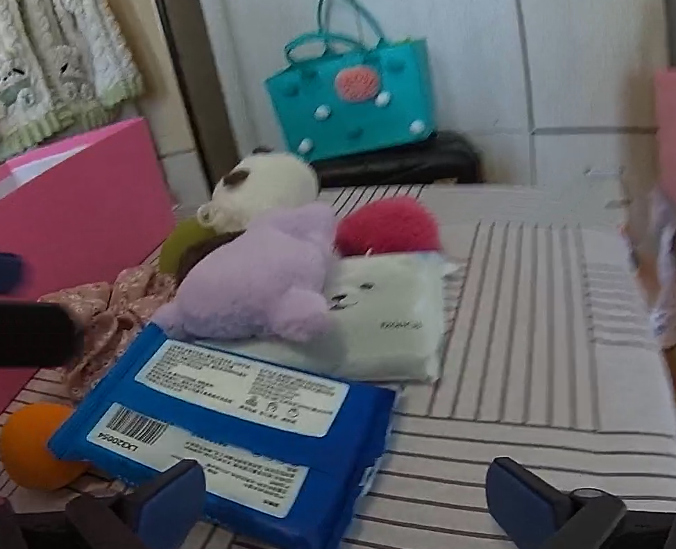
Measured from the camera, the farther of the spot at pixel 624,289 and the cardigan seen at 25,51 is the cardigan seen at 25,51.
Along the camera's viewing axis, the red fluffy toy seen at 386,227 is 11.6 inches out.
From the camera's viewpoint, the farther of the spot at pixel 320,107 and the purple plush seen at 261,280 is the spot at pixel 320,107.
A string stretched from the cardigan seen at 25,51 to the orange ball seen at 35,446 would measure 42.7 inches.
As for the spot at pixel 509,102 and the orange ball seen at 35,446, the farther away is the spot at pixel 509,102.
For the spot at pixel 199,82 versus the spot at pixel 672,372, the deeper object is the spot at pixel 199,82.
